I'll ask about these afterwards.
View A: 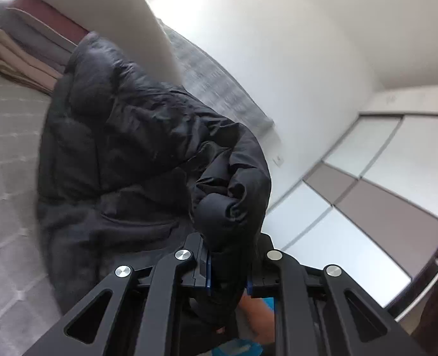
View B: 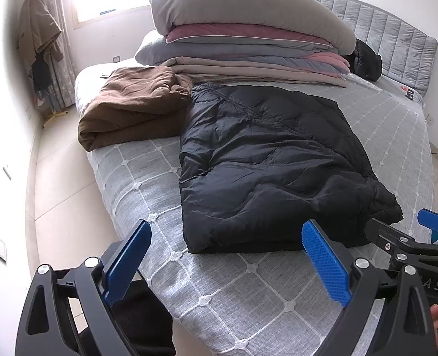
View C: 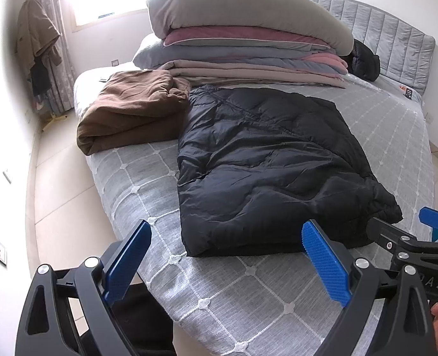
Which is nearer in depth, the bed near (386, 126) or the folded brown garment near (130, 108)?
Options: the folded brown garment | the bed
the folded brown garment
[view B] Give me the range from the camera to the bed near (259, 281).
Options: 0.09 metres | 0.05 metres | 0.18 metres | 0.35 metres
0.18 metres
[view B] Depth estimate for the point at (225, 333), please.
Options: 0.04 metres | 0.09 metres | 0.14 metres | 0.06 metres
0.14 metres
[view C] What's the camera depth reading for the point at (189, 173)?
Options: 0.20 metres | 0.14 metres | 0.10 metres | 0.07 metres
0.20 metres
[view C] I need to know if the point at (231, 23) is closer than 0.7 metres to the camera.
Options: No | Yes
Yes
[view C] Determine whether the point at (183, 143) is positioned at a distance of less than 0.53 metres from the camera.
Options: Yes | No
Yes
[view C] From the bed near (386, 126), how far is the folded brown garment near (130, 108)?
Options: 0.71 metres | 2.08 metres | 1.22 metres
0.71 metres
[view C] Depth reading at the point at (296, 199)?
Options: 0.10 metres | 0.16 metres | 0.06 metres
0.16 metres
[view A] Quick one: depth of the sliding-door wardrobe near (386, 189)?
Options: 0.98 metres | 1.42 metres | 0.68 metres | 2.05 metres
0.98 metres
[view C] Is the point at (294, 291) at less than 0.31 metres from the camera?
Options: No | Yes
Yes
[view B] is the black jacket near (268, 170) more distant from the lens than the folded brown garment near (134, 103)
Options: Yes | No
No
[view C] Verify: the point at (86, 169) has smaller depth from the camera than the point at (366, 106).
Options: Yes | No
No
